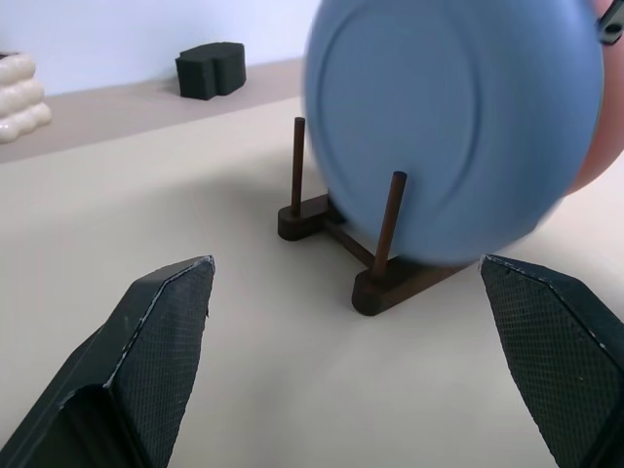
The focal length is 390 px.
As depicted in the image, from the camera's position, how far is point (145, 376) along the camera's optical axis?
0.209ft

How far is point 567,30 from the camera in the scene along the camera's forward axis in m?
0.163

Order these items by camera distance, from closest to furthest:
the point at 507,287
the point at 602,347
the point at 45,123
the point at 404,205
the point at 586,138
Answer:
the point at 602,347 < the point at 507,287 < the point at 586,138 < the point at 404,205 < the point at 45,123

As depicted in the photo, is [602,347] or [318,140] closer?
[602,347]

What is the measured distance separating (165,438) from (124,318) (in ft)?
0.077

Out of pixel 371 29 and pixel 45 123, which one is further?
pixel 45 123

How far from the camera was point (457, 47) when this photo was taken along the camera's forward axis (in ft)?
0.580

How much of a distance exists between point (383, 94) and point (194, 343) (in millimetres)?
183

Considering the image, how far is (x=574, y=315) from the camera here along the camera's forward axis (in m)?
0.067

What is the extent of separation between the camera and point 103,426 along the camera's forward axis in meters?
0.057

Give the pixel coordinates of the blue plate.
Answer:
(459, 126)

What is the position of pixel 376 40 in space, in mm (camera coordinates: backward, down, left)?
(-211, -106, -36)

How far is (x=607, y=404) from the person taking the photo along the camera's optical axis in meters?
0.060

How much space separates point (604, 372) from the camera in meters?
0.060

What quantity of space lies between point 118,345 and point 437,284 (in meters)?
0.250

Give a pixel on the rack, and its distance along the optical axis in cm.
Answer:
(385,277), 25.3 cm

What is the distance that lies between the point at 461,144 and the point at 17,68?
0.491 m

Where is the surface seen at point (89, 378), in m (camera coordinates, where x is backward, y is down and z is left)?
(-0.056, 0.021, 0.032)

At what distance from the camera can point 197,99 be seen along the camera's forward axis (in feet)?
1.906
